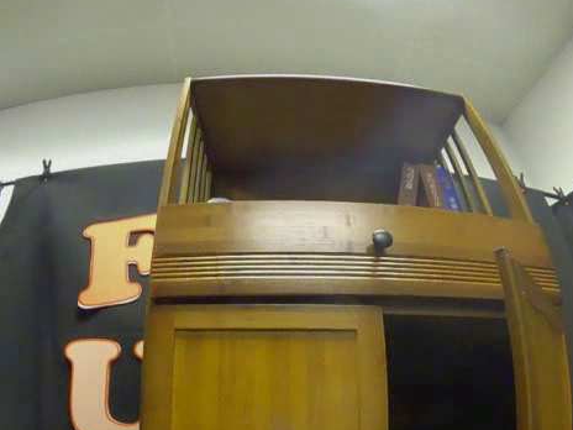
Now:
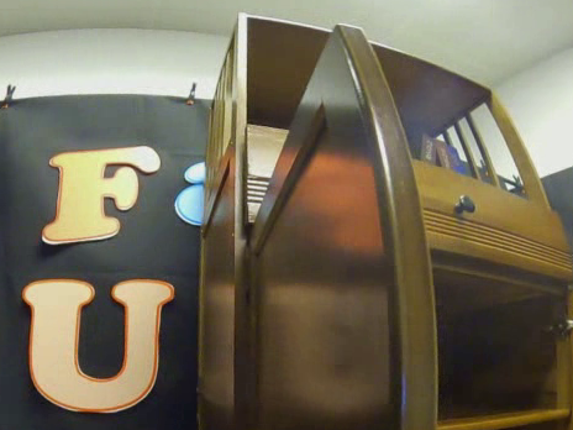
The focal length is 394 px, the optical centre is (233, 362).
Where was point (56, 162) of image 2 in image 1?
[88, 233]
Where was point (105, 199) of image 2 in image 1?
[129, 265]
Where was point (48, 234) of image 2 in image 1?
[83, 299]
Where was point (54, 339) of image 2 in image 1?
[89, 389]
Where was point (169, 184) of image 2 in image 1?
hidden
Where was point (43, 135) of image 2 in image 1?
[79, 206]
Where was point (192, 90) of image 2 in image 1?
hidden
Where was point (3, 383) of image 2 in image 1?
[52, 425]
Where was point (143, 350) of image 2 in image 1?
hidden
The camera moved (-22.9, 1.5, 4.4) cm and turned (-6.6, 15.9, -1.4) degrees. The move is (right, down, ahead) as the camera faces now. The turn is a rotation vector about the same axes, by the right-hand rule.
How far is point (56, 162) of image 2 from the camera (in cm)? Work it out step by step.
Match in image 1: (88, 233)
Lens distortion: too large to triangulate
Estimated depth ≈ 77.7 cm
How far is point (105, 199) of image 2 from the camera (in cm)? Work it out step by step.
Match in image 1: (129, 265)
Lens distortion: too large to triangulate
Estimated depth ≈ 79.3 cm
